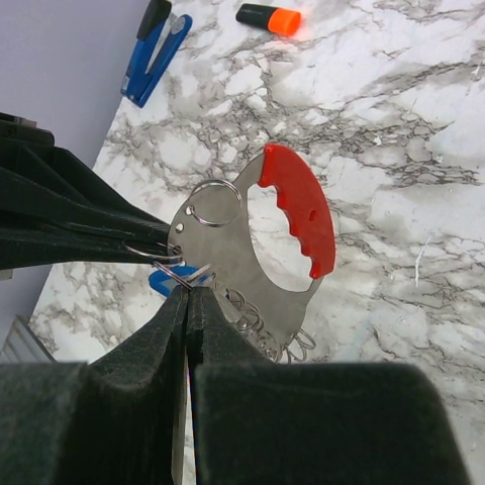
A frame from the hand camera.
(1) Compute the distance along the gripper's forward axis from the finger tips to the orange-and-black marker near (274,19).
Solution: 40.4 cm
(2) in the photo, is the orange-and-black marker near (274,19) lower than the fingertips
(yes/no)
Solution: no
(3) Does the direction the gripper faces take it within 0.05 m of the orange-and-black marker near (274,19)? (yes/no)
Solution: no
